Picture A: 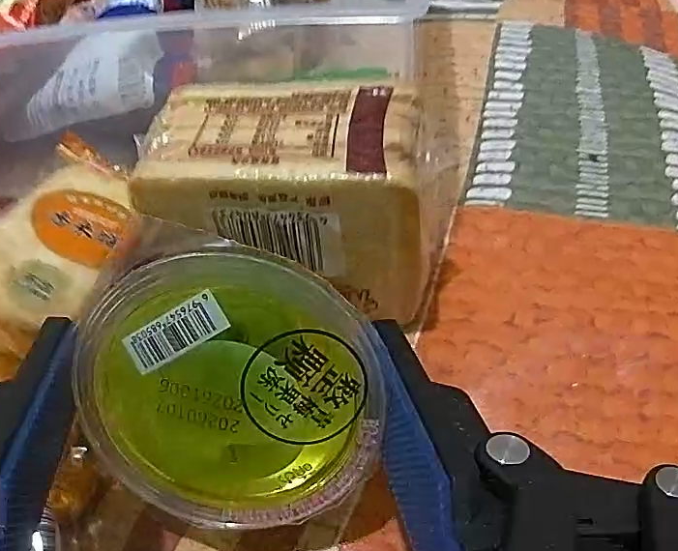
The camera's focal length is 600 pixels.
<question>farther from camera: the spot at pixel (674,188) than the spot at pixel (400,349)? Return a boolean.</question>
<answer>True</answer>
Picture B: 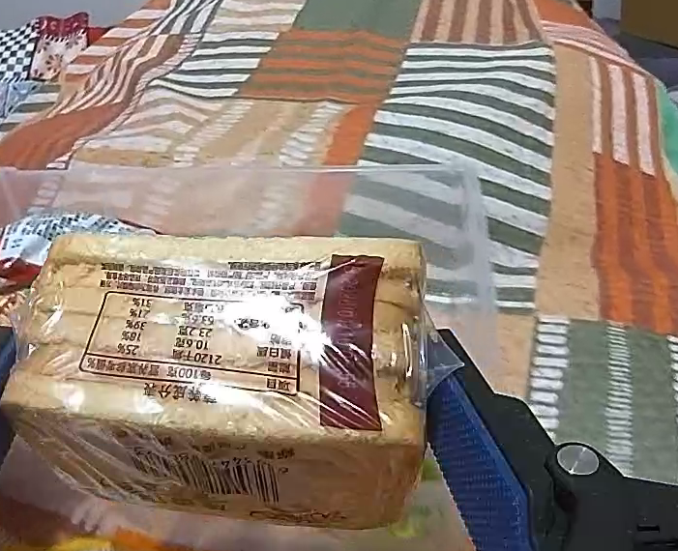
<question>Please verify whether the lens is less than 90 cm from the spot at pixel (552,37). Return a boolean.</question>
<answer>True</answer>
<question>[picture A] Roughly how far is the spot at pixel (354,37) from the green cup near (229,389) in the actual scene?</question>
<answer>About 8.9 cm.</answer>
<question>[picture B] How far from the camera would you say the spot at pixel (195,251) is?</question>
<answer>About 10.6 cm.</answer>
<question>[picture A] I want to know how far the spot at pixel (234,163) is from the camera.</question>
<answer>It's 13.6 cm away.</answer>
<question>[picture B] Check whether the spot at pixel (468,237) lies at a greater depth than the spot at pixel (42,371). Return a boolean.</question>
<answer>True</answer>
